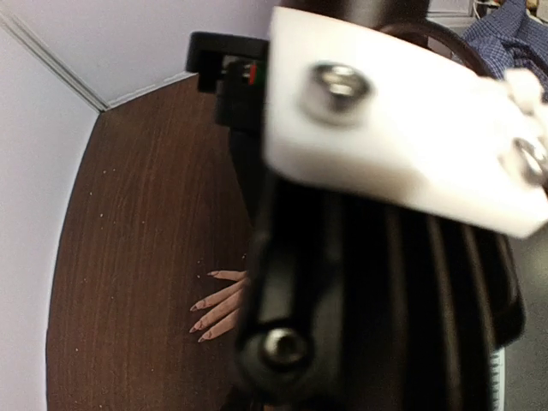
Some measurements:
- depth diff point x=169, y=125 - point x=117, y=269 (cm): 9.0
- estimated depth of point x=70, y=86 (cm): 60.2
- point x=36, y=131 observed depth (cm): 51.2
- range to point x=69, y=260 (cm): 51.2
